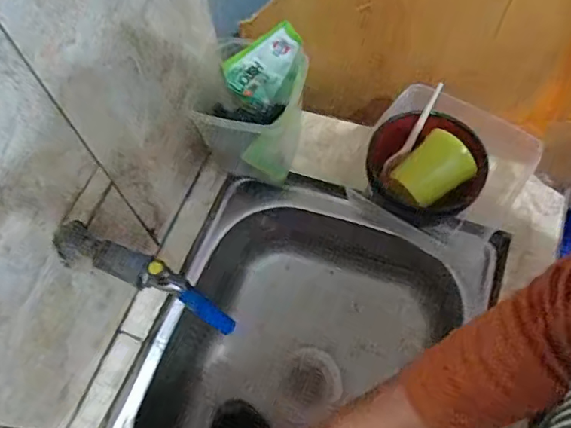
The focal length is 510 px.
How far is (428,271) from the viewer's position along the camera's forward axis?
0.726 metres

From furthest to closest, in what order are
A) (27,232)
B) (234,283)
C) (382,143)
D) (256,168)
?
(234,283)
(256,168)
(382,143)
(27,232)

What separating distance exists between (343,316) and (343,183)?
0.679ft

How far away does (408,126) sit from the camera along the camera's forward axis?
65.8 cm

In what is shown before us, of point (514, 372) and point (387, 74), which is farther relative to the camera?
point (387, 74)

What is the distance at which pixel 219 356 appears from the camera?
2.454ft

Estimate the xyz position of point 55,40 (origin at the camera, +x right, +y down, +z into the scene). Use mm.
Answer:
(-183, -138, 408)

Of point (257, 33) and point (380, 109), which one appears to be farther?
point (380, 109)

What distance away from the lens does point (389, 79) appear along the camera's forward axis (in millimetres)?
819

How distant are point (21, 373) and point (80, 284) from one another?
0.100m

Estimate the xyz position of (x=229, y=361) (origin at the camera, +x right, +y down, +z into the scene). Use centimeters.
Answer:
(-8.2, 21.4, 74.8)

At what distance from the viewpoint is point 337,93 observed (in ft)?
2.762

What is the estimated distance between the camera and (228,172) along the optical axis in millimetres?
736

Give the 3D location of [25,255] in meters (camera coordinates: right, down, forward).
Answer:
(-0.226, 0.036, 0.446)

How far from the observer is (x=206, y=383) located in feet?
2.410

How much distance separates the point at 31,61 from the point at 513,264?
0.591 meters

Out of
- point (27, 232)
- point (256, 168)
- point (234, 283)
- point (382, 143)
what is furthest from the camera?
point (234, 283)

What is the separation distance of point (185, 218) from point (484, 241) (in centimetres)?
41.1

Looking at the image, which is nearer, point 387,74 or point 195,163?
point 195,163

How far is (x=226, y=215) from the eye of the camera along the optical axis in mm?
755

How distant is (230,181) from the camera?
2.439 feet

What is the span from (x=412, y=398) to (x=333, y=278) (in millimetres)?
392

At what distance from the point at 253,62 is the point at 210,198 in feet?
0.664
